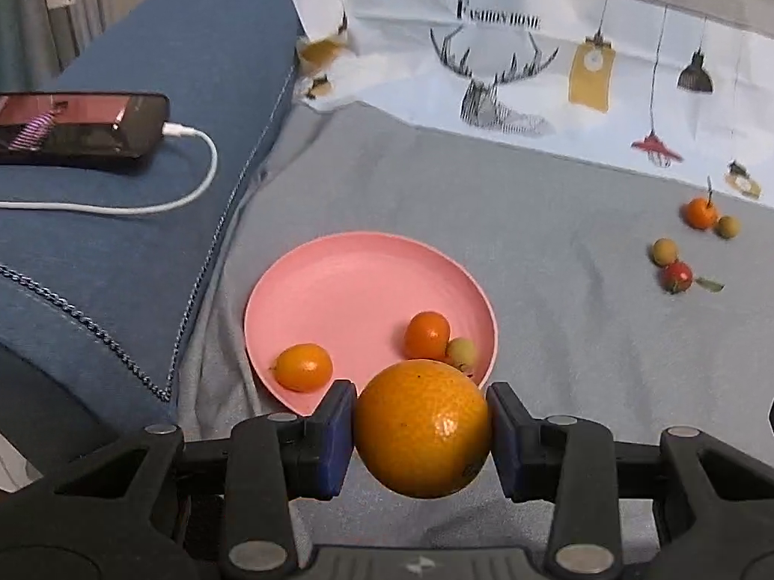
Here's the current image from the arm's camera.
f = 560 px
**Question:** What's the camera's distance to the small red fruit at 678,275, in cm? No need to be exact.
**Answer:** 54

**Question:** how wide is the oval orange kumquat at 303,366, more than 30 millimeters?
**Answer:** Yes.

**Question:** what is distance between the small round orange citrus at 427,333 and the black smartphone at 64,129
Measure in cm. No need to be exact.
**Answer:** 31

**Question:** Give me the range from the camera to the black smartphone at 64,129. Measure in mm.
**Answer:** 326

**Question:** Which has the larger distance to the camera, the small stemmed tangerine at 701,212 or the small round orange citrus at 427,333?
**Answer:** small stemmed tangerine

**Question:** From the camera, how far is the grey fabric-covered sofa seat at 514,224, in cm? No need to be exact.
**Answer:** 58

